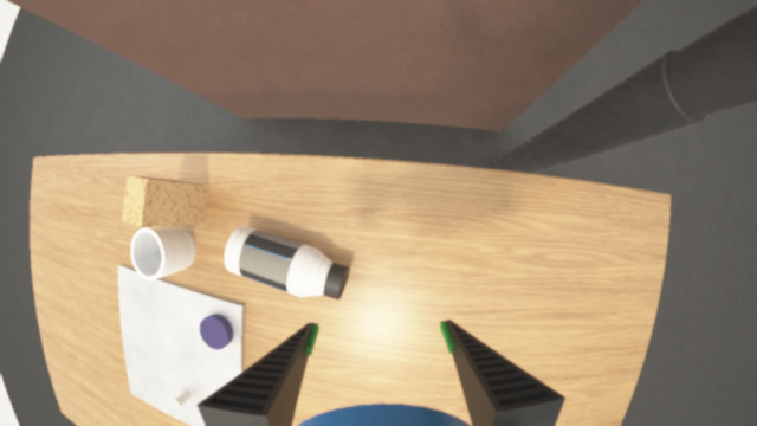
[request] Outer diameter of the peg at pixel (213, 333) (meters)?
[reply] 0.04m
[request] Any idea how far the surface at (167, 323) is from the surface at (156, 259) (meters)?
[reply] 0.08m
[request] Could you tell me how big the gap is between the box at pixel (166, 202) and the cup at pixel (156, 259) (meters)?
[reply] 0.01m
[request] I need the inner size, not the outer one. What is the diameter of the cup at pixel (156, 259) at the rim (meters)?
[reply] 0.04m
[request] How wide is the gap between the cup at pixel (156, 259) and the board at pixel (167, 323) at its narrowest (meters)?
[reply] 0.02m
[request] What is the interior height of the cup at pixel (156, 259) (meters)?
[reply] 0.05m
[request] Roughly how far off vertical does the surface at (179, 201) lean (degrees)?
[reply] 0 degrees
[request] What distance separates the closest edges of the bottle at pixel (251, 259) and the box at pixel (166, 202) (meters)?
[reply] 0.06m
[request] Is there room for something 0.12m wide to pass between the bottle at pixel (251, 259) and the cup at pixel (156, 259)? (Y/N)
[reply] N
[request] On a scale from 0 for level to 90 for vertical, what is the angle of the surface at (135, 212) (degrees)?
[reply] 1 degree
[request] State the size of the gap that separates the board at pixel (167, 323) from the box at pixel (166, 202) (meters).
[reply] 0.07m
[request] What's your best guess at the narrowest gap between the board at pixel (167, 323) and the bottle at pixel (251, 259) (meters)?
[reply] 0.04m
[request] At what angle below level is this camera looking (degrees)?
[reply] 84 degrees
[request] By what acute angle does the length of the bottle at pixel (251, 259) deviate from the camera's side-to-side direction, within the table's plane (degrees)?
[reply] 15 degrees
